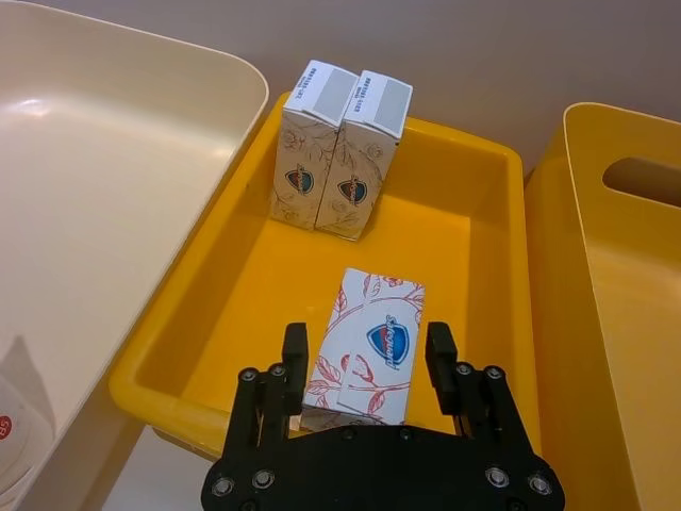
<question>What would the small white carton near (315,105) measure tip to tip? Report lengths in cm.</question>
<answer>about 11.0 centimeters</answer>
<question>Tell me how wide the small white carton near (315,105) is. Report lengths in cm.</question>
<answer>about 3.3 centimeters</answer>
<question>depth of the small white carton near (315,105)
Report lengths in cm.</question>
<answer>about 24.3 centimeters</answer>
